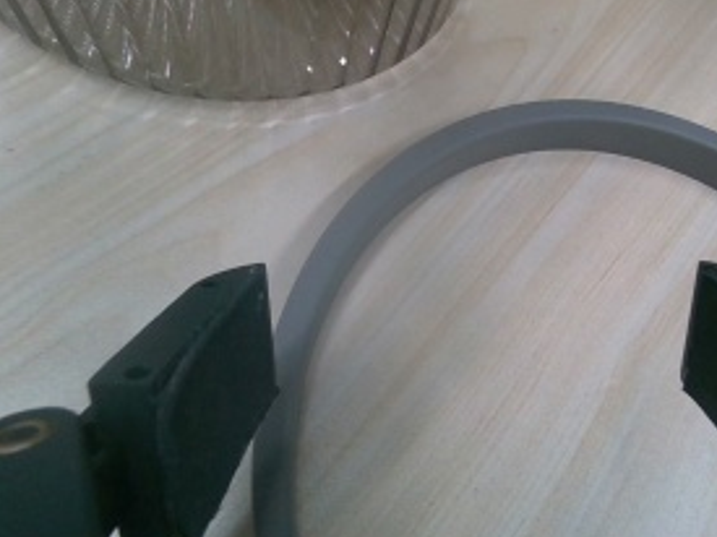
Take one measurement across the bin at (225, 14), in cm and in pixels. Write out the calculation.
True span ≈ 12.2 cm
Edge pixels: (9, 24), (441, 24)
Apparent span = 441 - 9 = 432 px
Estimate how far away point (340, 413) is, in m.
0.136
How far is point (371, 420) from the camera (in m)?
0.137
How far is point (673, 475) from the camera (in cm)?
14.9
